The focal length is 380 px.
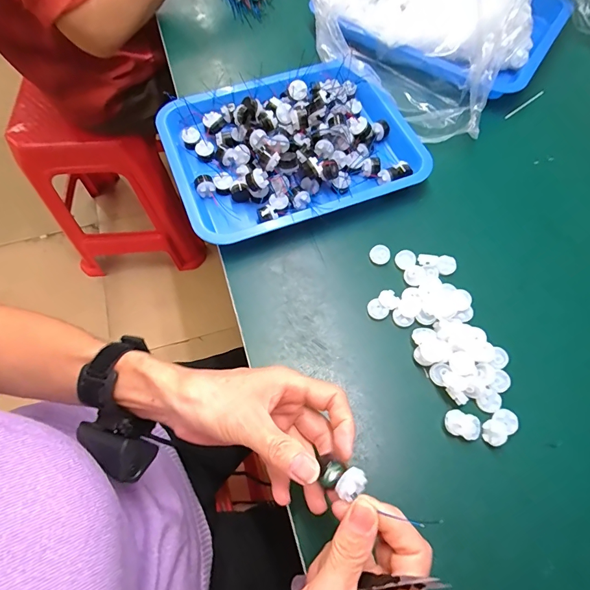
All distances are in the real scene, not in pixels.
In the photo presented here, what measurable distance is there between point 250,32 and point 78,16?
0.831 feet

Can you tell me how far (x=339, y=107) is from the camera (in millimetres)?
494

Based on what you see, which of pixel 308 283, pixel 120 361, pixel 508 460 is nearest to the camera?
pixel 120 361

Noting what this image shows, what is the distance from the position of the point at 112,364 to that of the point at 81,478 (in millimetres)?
79

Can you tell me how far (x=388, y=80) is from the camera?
22.00 inches

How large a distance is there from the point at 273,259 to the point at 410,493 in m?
0.259

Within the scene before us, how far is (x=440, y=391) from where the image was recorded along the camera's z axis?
1.174ft

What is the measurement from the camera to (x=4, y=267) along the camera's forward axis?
4.413 ft

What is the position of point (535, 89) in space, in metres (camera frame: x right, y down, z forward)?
(0.340, -0.292, 0.542)

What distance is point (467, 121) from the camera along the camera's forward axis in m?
0.492

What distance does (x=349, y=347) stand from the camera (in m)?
0.377

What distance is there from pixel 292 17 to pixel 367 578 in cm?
73.2

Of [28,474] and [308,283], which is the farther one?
[308,283]

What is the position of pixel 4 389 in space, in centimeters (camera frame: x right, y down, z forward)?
(-23.4, 7.7, 30.8)

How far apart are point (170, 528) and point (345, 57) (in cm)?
56.0

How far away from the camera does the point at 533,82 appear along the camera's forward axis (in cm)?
54.7

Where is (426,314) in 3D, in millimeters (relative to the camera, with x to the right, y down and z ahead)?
(131, 20, 380)

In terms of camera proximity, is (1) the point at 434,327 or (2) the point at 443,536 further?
(1) the point at 434,327

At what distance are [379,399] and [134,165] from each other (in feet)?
2.728

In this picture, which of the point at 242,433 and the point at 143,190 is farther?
the point at 143,190

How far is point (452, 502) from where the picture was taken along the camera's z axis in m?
0.320

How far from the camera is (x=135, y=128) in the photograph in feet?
2.660

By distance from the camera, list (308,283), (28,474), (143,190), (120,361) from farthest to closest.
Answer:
(143,190), (308,283), (120,361), (28,474)
